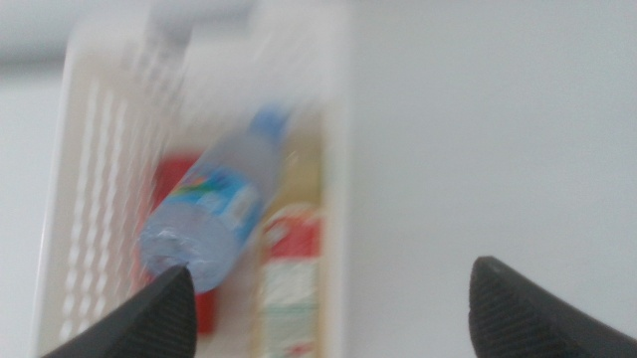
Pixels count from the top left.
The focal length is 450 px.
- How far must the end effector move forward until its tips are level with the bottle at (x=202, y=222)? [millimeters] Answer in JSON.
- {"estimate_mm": 161}
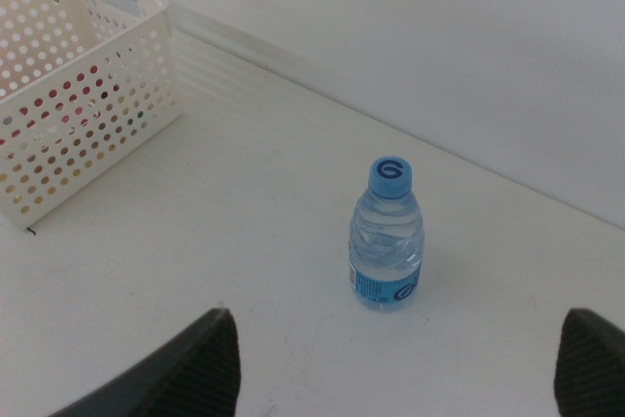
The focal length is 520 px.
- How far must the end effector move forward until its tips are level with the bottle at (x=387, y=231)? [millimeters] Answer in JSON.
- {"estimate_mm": 273}
